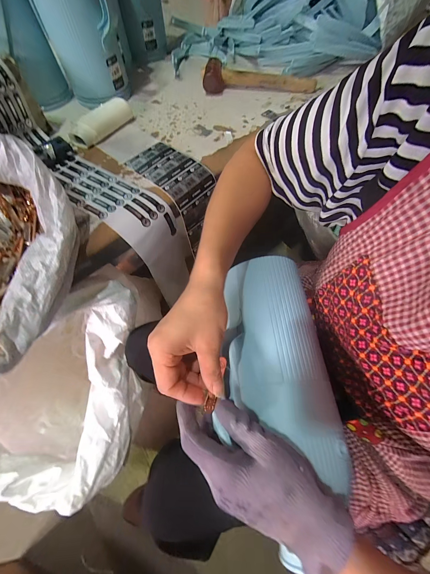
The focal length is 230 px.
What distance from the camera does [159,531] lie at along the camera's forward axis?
298mm

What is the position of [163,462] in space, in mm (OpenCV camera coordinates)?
(-77, 265, 352)

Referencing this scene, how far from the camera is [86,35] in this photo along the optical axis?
45.5 cm

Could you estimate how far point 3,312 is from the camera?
28.0 centimetres

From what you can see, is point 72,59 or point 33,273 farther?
point 72,59

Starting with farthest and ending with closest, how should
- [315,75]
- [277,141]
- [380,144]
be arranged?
[315,75] > [277,141] > [380,144]

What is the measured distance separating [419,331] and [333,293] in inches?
4.68

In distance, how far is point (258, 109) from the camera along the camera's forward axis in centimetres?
56.3

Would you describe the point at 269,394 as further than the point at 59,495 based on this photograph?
No

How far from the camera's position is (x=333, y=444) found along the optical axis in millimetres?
244

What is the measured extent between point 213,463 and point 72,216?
361 mm

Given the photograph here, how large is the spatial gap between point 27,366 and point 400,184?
671mm

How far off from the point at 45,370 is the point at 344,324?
581mm

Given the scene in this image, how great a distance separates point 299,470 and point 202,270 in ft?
0.63

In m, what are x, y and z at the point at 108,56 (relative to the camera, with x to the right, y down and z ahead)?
(-0.225, -0.488, 0.492)

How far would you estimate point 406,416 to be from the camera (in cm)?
24.0

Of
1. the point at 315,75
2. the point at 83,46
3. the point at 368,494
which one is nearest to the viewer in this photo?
the point at 368,494

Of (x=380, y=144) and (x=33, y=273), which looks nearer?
(x=380, y=144)

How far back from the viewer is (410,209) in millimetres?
211

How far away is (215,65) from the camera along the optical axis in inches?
22.39

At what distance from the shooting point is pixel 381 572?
0.17 metres

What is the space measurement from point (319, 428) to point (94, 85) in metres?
0.77

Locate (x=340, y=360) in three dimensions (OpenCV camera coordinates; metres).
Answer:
(0.176, 0.103, 0.327)
